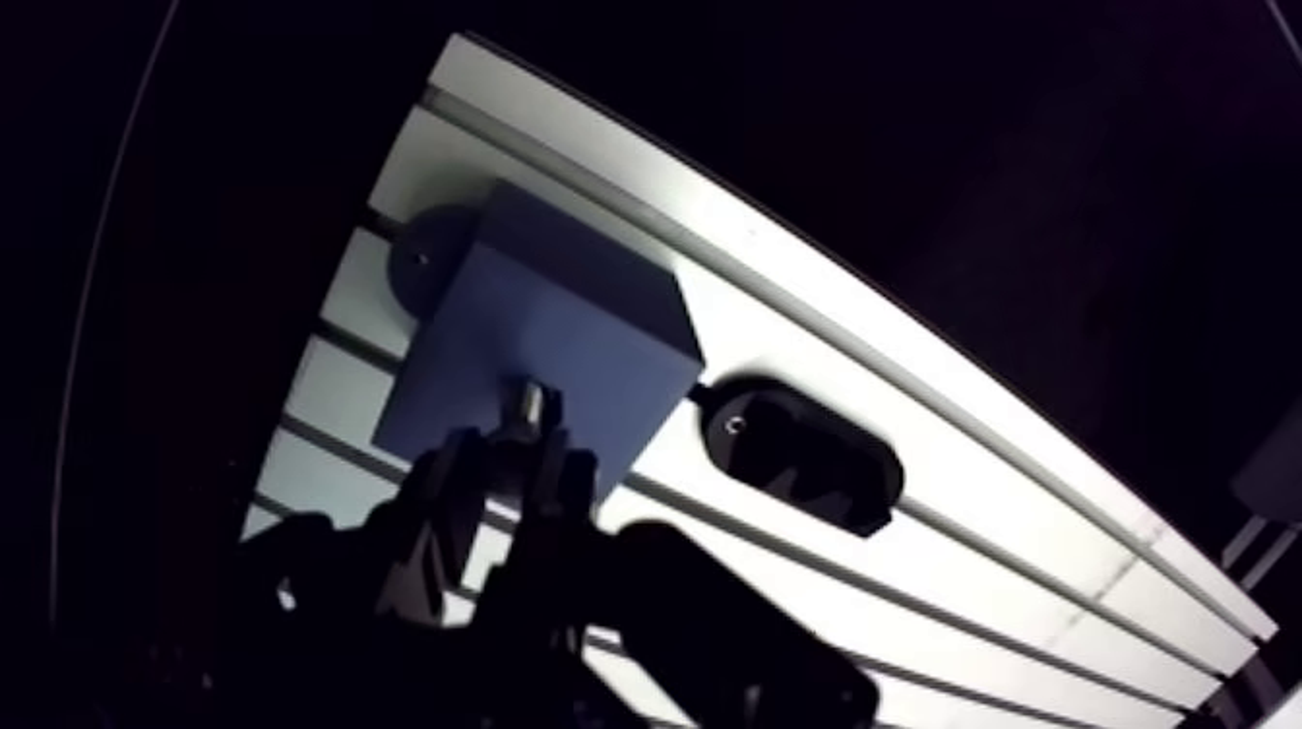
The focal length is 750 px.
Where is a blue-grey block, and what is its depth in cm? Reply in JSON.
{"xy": [562, 309], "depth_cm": 20.2}
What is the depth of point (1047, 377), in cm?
141.8
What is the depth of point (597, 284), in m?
0.216
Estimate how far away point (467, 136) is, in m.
0.242
